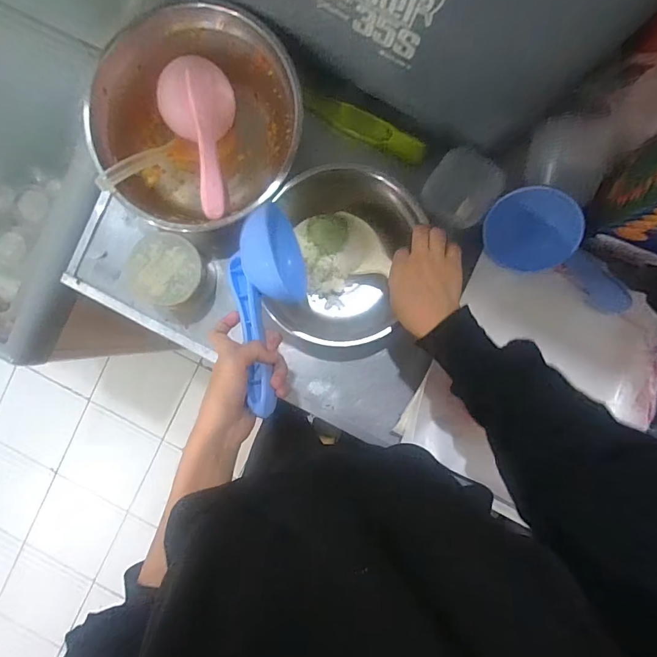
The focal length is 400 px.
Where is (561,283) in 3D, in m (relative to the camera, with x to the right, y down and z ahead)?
(0.293, -0.054, 0.537)

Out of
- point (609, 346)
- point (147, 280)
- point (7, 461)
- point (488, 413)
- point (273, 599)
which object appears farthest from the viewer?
point (7, 461)

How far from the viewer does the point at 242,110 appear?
0.542m

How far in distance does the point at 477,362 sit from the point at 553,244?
0.597 ft

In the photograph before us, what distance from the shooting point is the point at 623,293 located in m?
0.519

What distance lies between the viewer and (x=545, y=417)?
1.189ft

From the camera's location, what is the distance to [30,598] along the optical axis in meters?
1.383

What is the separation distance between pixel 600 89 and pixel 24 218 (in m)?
0.771

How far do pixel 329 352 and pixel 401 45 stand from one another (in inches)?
13.29

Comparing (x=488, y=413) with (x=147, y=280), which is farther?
(x=147, y=280)

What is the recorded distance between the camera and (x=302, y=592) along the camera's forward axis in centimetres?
31.8

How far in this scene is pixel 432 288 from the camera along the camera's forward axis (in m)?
0.406

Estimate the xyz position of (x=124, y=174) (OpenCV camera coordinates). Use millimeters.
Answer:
(-251, -185, 481)

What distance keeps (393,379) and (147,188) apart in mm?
425

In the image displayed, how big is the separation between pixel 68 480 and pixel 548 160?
5.521 ft

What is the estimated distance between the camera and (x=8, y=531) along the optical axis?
4.454 feet

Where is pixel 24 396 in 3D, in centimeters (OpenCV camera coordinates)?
(-111.5, 25.0, 134.6)

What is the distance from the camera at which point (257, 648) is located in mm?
283

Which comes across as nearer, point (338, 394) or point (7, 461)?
point (338, 394)

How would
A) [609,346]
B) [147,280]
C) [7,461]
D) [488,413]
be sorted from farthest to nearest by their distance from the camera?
[7,461] > [609,346] > [147,280] > [488,413]

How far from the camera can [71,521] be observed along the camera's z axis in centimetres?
141.3

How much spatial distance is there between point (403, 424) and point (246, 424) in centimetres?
23.3
